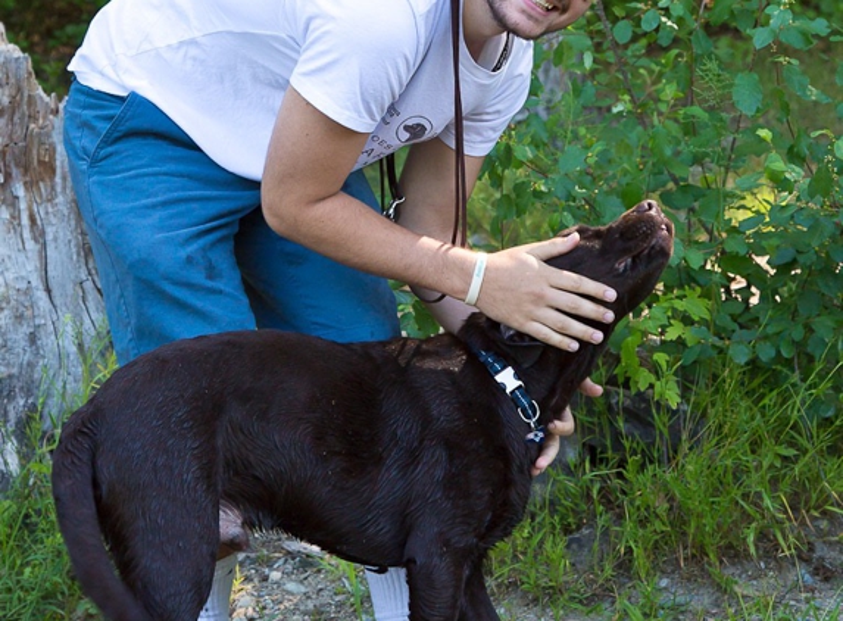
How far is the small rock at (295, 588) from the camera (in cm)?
356.1
